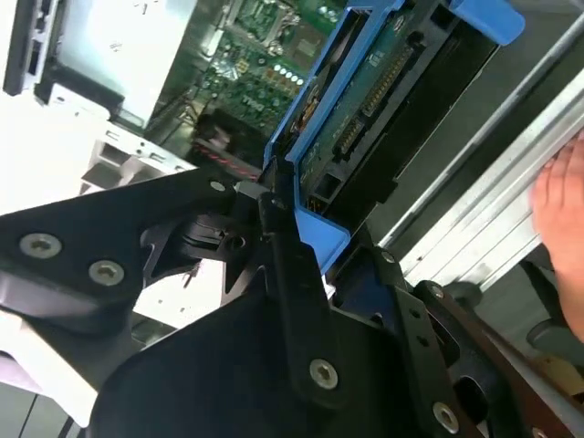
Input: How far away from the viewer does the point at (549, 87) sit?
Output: 0.262 metres
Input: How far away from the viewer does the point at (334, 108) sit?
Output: 0.140 metres
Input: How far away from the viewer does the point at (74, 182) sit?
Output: 0.506 metres
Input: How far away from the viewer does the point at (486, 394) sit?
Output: 0.090 metres
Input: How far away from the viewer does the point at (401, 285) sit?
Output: 0.112 metres
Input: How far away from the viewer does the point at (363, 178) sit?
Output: 0.122 metres
